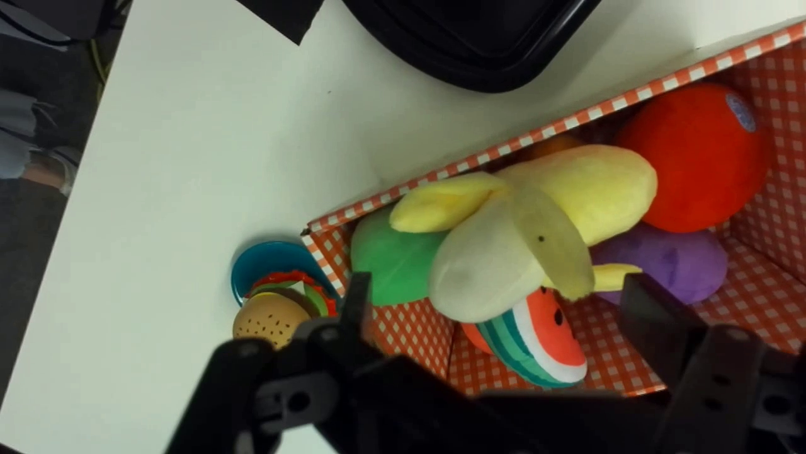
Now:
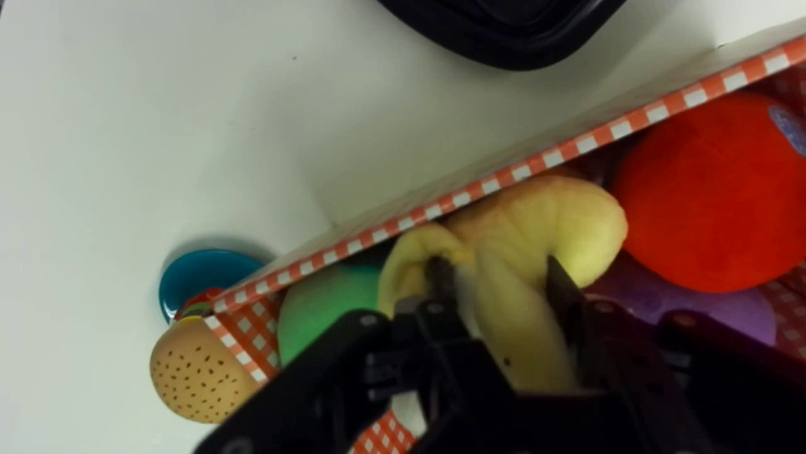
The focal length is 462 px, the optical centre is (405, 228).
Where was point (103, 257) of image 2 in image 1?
[185, 254]
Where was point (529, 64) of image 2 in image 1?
[503, 88]
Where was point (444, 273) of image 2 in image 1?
moved
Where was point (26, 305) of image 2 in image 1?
[125, 296]
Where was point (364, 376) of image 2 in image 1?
on the gripper
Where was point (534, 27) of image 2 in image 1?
[505, 59]
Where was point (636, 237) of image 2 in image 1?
moved
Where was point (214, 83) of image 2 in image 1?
[268, 114]
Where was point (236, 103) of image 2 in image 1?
[286, 128]
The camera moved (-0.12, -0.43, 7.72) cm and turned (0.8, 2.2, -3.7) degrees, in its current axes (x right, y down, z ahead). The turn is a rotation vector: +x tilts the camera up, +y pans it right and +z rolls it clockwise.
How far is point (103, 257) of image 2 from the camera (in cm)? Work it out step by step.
Same point in image 1: (185, 254)
Lens distortion: small
Without the rotation = (185, 254) rotated by (-0.8, -2.2, 3.7) degrees = (161, 246)
Disparity in x = 161 − 103 = 58 px
Pixels from centre = 161 − 405 = -244 px
Depth = (focal length × move right − pixels from centre × move ahead) ÷ disparity = (462 × (-0.12) − (-244) × 7.72) ÷ 58 = (-55.44 − (-1883.68)) ÷ 58 = 1828.24 ÷ 58 = 31.5 cm
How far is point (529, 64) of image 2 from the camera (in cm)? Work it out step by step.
Same point in image 1: (503, 88)
Lens distortion: small
Without the rotation = (503, 88) rotated by (-0.8, -2.2, 3.7) degrees = (493, 102)
Disparity in y = 102 − 64 = 38 px
Pixels from centre = 102 − 228 = -126 px
Depth = (focal length × move down − pixels from centre × move ahead) ÷ disparity = (462 × (-0.43) − (-126) × 7.72) ÷ 38 = (-198.66 − (-972.72)) ÷ 38 = 774.06 ÷ 38 = 20.4 cm
